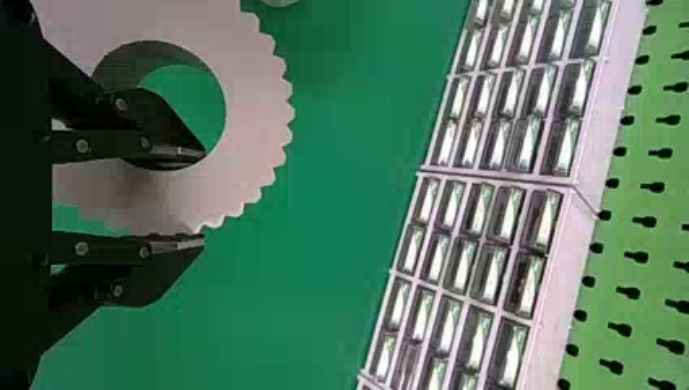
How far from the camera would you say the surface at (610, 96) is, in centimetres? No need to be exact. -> 47 centimetres
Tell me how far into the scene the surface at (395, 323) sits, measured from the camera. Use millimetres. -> 520 millimetres
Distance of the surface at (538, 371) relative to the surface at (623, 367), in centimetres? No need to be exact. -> 13 centimetres
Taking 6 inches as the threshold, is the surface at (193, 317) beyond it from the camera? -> yes
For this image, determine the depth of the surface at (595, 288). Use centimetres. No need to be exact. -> 49 centimetres
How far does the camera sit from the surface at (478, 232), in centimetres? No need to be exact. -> 47 centimetres
